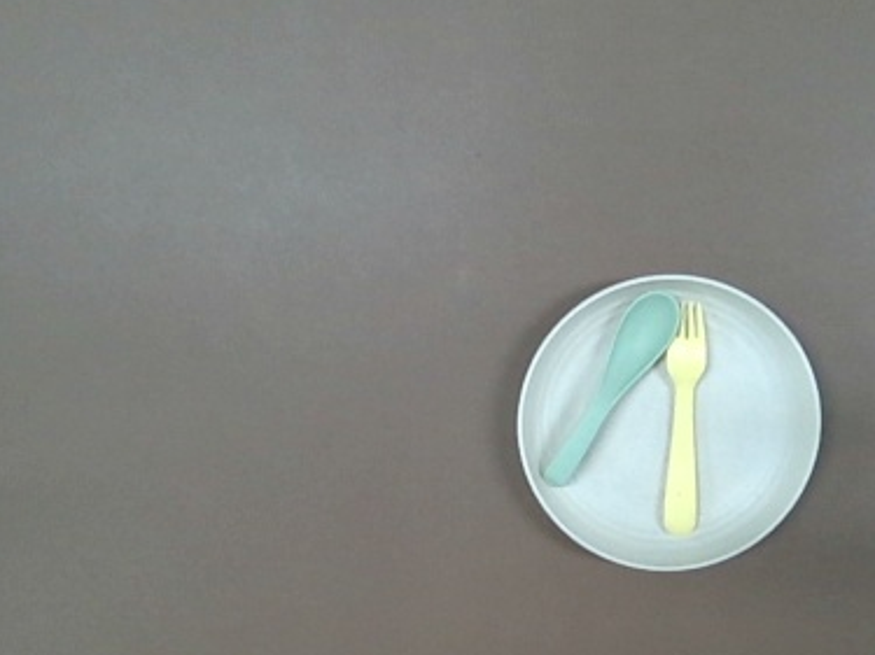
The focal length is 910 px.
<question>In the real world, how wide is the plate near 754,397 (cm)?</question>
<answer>20.4 cm.</answer>
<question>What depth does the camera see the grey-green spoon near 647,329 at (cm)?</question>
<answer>60.1 cm.</answer>
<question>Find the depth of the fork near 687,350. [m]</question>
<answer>0.605 m.</answer>
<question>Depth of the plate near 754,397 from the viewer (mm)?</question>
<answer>615 mm.</answer>
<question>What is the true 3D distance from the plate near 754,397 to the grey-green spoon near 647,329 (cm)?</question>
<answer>8.9 cm.</answer>
